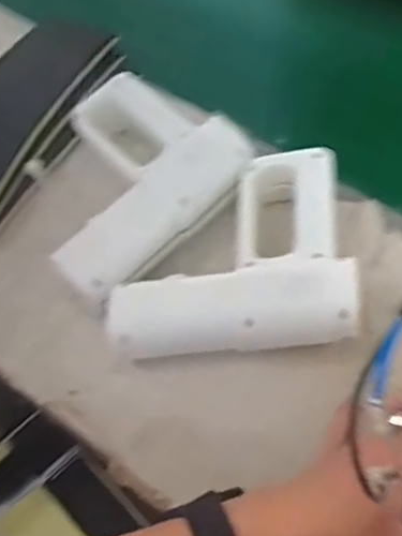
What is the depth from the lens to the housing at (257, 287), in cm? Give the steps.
Opposite edges: (107, 301), (360, 301)
Actual size parallel to the image plane ≈ 22.9 cm
Size in the image = 360 - 107 = 253 px
Focal length ≈ 630 px
Depth = focal length · actual size / size in the image = 630 · 22.9 / 253 = 57.0 cm
